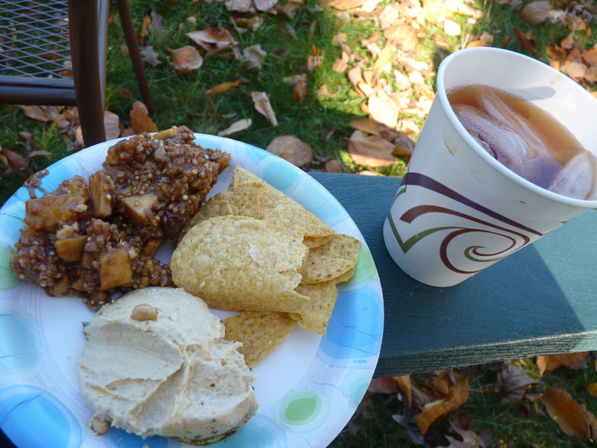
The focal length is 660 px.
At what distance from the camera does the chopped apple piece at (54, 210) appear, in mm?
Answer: 356 millimetres.
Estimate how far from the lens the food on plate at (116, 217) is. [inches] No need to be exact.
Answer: 15 inches.
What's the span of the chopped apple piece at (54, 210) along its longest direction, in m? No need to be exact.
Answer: 0.03 metres.
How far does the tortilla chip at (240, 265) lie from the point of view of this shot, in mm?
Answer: 378 millimetres.
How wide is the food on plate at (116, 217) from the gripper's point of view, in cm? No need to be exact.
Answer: 8 centimetres.
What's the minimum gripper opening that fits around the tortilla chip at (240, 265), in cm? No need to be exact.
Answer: 5 centimetres.
